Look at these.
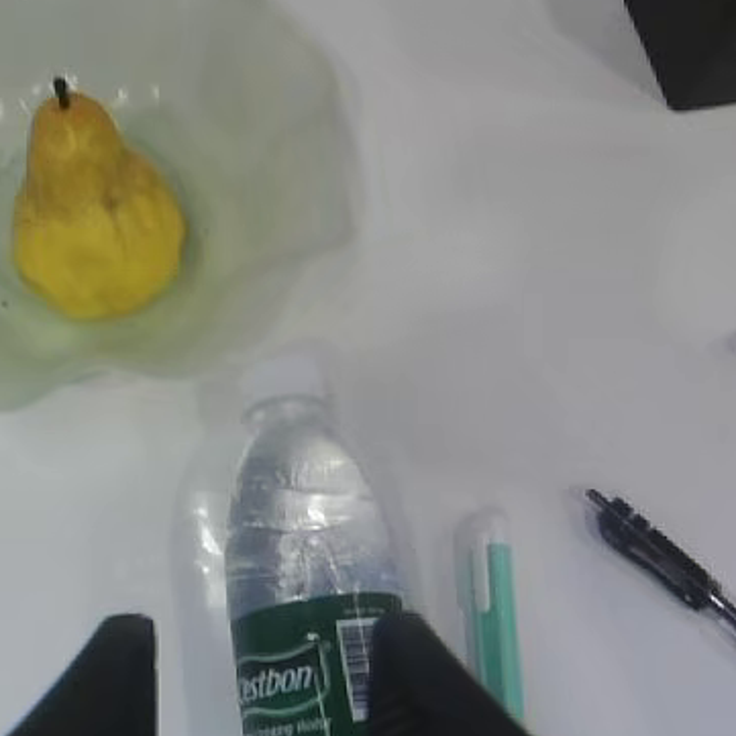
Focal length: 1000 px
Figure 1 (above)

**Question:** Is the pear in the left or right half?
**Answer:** Left

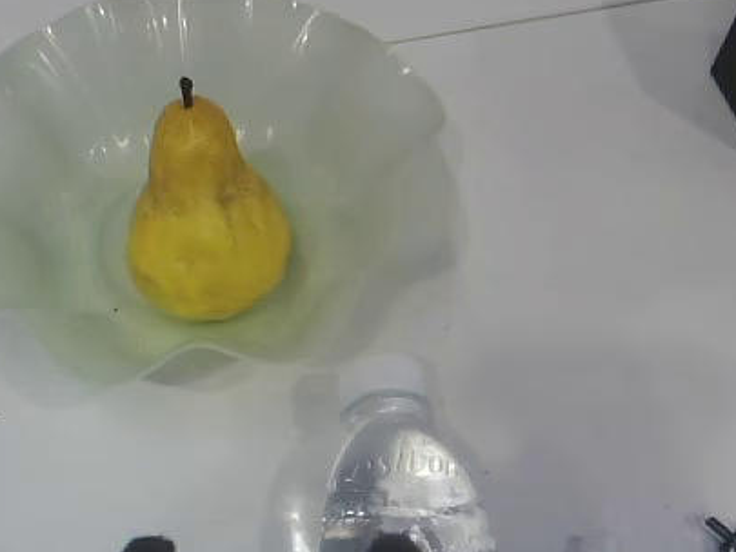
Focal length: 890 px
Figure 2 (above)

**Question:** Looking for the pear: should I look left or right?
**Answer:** Left

